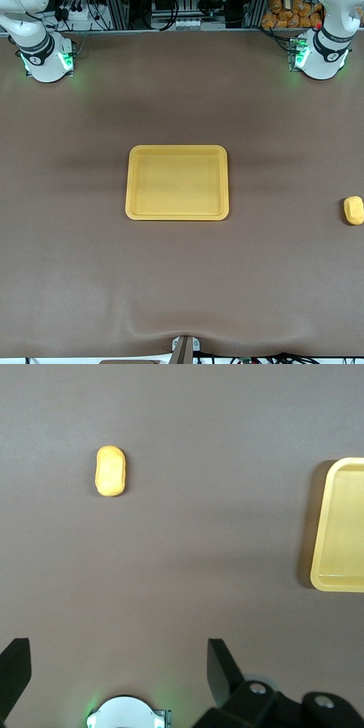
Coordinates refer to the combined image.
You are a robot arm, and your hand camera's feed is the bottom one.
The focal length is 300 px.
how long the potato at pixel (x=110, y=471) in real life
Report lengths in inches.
3.6in
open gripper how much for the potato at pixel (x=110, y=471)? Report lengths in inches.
2.2in
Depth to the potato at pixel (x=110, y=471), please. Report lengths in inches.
21.5in
